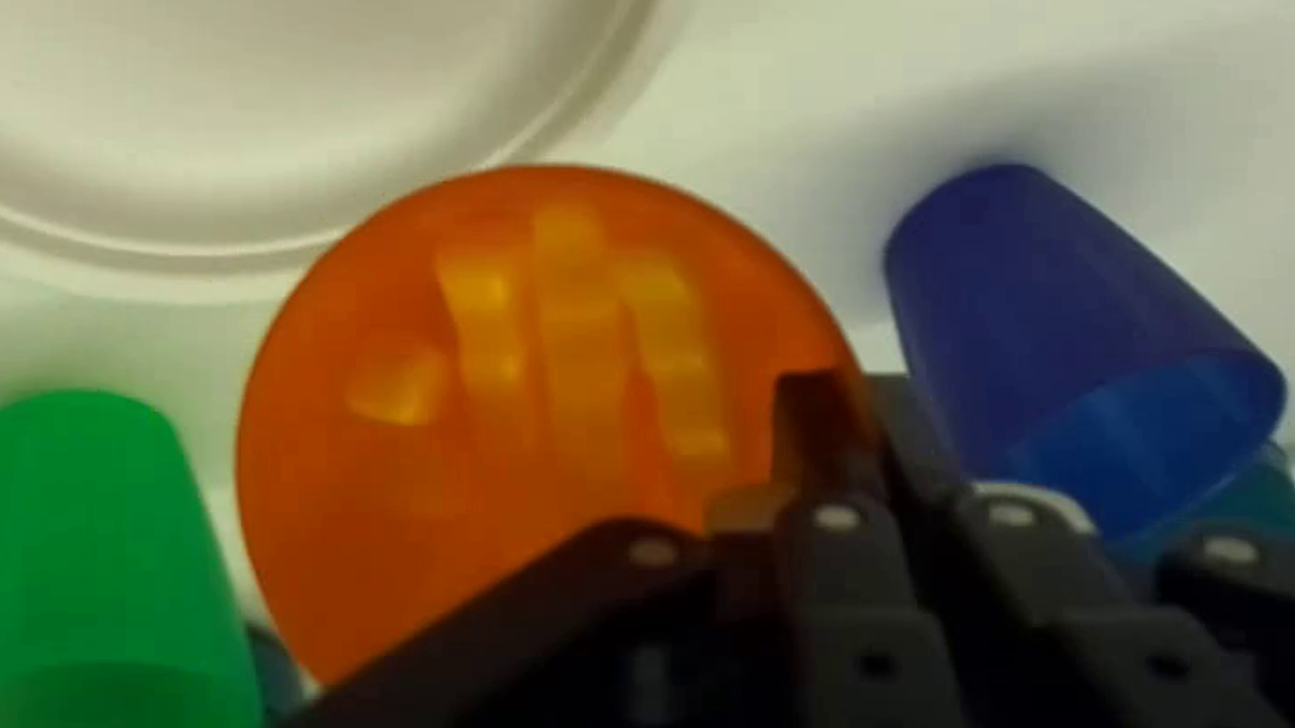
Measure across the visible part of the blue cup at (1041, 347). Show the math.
Physical span ≈ 10.4 cm
Edges: (899, 225), (1213, 494)
Span in pixels = √((1213 − 899)² + (494 − 225)²) = 413 px
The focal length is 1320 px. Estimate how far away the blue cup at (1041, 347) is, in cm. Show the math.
Distance from the camera = focal length × physical span ÷ span in pixels = 1320 × 10.4 ÷ 413 = 33.2 cm
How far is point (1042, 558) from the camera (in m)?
0.121
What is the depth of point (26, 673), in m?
0.250
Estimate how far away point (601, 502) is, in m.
0.170
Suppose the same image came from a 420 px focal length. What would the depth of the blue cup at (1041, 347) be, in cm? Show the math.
Distance from the camera = focal length × physical span ÷ span in pixels = 420 × 10.4 ÷ 413 = 10.6 cm
